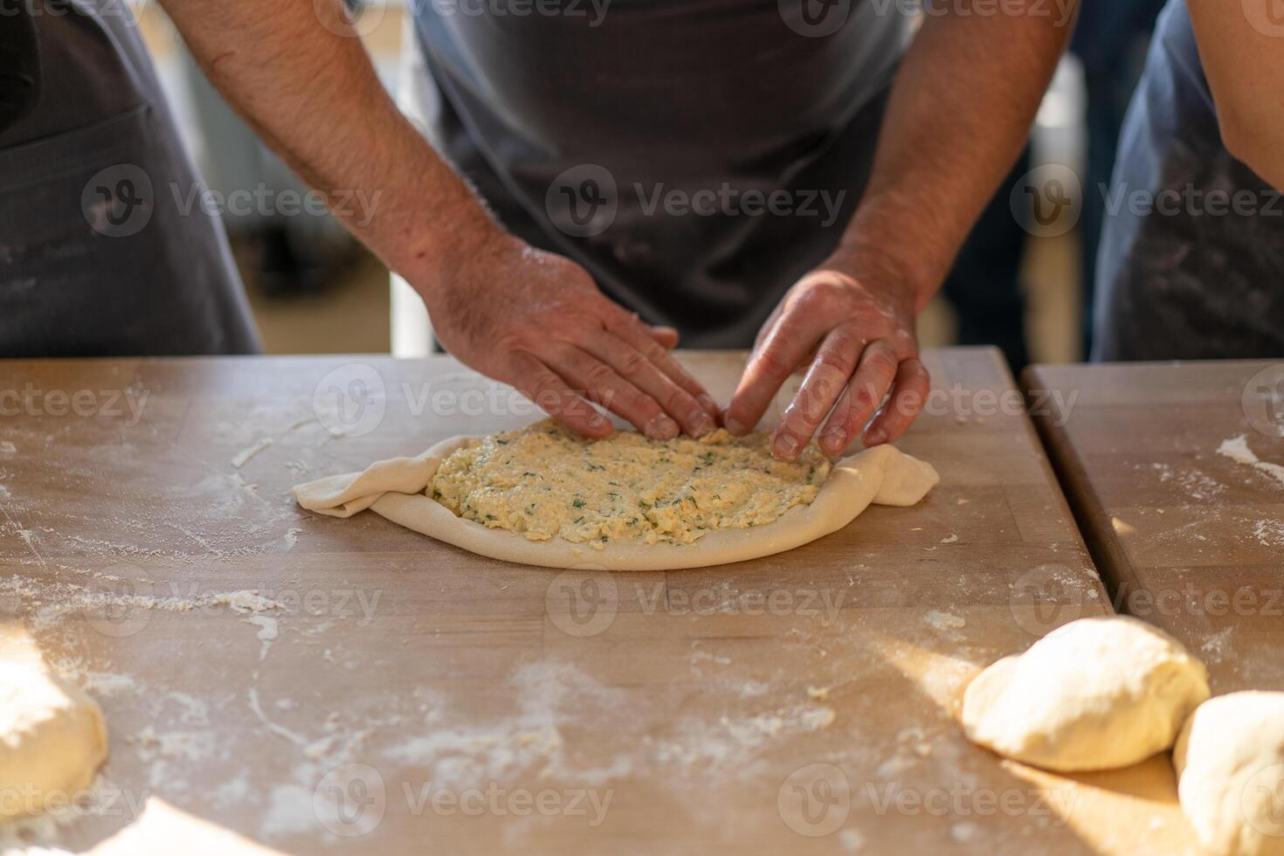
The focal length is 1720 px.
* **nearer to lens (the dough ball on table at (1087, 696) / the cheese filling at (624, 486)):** dough ball on table
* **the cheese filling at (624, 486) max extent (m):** 0.214
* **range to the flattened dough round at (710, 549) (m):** 0.898
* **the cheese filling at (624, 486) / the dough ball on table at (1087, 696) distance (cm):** 28.6
